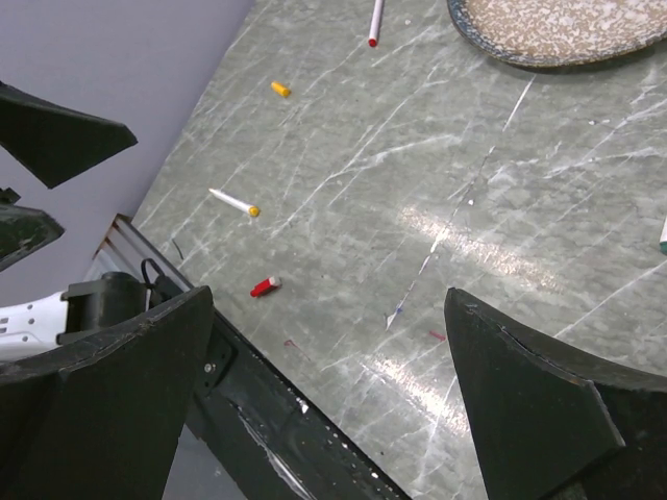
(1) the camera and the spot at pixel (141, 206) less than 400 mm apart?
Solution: no
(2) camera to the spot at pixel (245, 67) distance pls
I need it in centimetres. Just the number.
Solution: 64.5
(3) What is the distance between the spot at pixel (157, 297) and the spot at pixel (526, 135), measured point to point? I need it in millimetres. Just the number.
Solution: 505
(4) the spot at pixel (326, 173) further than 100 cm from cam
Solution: no
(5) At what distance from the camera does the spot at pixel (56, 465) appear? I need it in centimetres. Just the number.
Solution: 7.2
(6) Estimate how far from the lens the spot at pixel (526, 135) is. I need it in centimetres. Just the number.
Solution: 38.1
